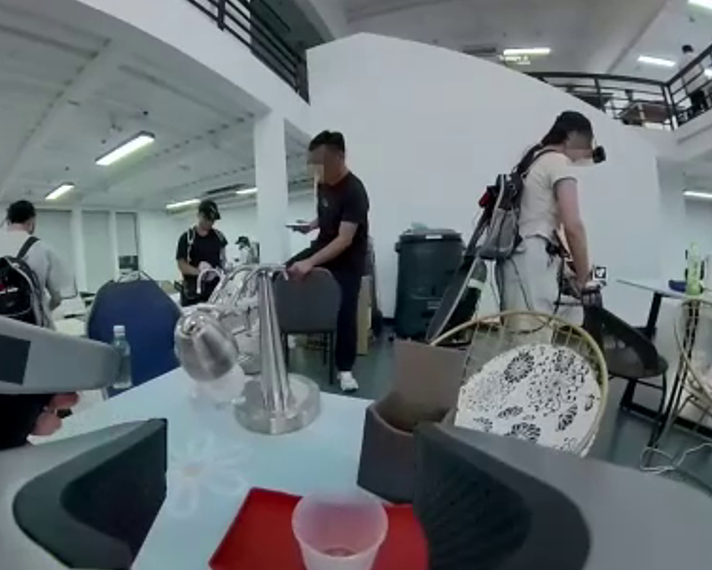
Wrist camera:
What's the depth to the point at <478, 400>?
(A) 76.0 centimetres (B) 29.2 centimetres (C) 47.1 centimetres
A
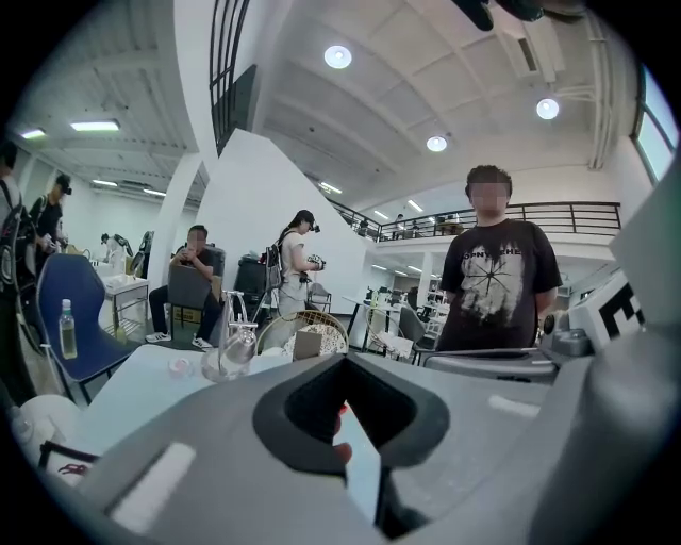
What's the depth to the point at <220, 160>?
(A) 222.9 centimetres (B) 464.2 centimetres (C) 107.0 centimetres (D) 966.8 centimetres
A
